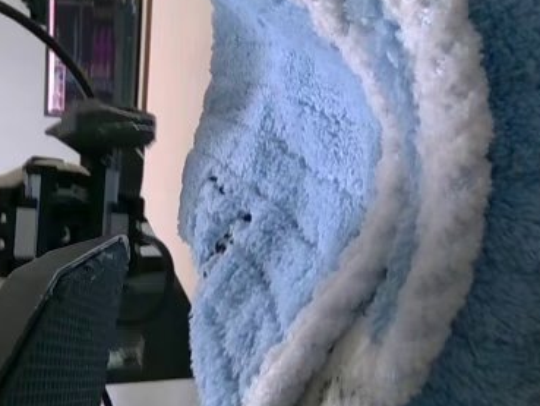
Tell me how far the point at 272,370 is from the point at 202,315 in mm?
54

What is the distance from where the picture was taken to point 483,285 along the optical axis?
76 mm

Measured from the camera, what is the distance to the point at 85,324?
0.266 ft

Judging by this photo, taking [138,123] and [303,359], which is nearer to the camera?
[303,359]

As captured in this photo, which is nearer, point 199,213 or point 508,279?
point 508,279

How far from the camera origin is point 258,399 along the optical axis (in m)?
0.07

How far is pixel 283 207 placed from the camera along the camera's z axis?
0.365 ft

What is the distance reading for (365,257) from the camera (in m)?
0.07

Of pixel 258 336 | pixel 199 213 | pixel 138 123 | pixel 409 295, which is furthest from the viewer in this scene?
pixel 138 123

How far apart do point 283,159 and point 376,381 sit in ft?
0.18

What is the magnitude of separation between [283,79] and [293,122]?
0.01 meters

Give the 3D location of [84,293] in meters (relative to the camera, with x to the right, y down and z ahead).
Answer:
(-0.026, 0.013, 0.080)

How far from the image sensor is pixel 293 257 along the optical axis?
0.336 feet

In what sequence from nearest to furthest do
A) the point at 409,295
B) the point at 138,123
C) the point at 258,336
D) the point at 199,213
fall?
the point at 409,295
the point at 258,336
the point at 199,213
the point at 138,123

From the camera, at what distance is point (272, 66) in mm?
120

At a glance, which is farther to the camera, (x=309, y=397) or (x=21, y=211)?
(x=21, y=211)

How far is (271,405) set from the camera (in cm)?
7.2

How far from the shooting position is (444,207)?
0.07 metres

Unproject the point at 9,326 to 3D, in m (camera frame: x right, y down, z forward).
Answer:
(-0.029, 0.014, 0.065)

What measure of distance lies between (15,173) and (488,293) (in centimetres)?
20.5

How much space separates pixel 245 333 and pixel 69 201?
141 millimetres

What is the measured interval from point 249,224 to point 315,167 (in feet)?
0.10

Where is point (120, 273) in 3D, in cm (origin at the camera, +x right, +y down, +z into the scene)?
(-2.6, 1.2, 10.0)
